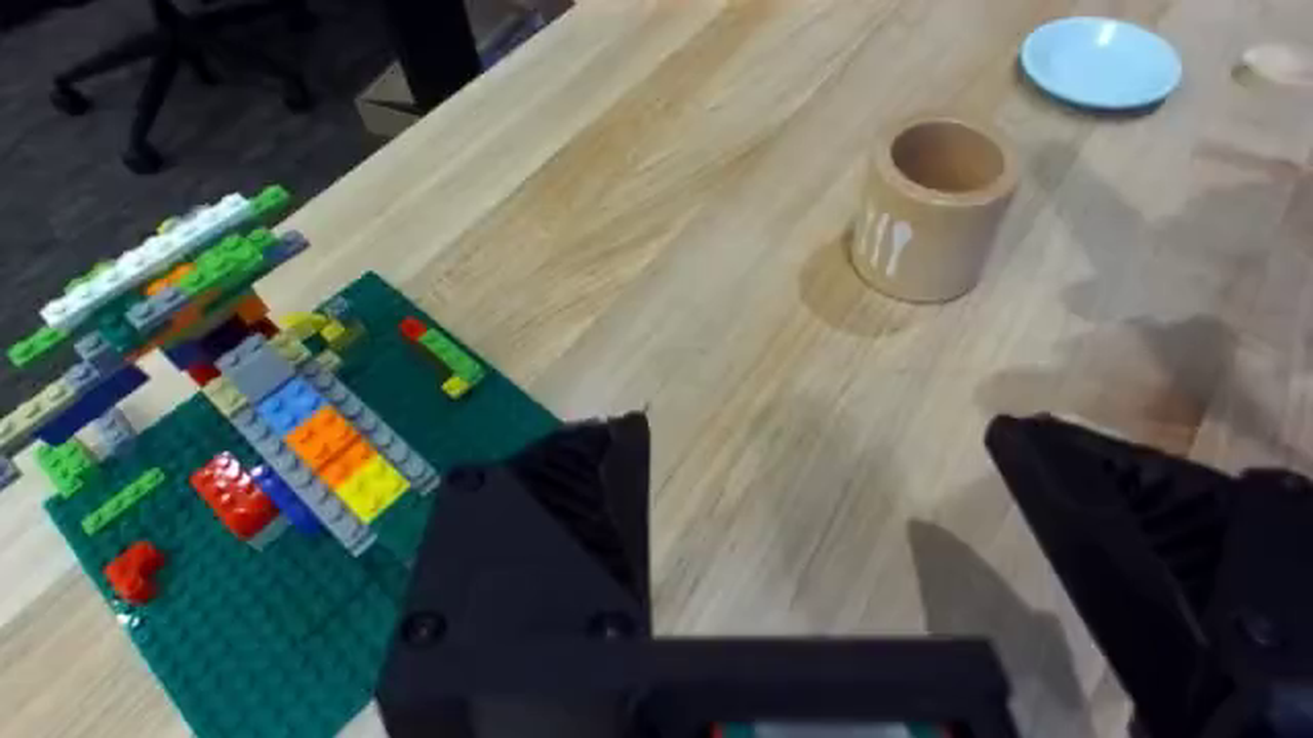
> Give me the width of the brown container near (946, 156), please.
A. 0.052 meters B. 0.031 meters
A.
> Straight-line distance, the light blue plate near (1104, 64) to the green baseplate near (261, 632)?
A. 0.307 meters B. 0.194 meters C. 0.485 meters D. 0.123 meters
C.
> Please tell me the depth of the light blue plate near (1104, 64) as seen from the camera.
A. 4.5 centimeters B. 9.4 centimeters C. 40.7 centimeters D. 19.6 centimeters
C.
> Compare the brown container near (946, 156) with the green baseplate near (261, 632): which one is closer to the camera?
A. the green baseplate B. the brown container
A.
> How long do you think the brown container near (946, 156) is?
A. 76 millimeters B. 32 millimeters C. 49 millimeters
A.
